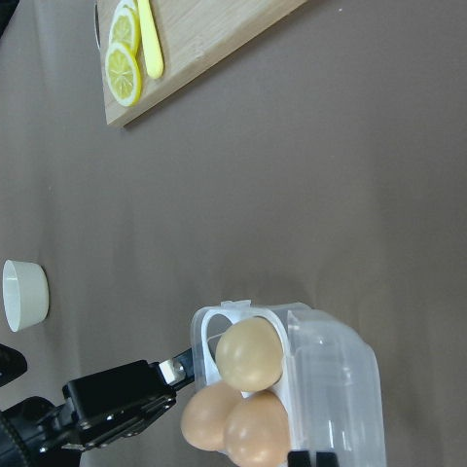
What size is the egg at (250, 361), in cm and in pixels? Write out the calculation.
Physical span ≈ 4.2 cm
Edges: (238, 322), (260, 389)
Apparent span = sqrt((260 - 238)^2 + (389 - 322)^2) = 71 px
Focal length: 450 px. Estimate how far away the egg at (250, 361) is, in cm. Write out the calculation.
Depth = focal length * physical span / apparent span = 450 * 4.2 / 71 = 26.6 cm
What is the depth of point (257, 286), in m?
0.34
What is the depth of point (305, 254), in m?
0.30
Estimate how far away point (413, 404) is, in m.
0.24
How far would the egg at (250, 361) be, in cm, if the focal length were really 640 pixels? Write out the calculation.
Depth = focal length * physical span / apparent span = 640 * 4.2 / 71 = 37.9 cm
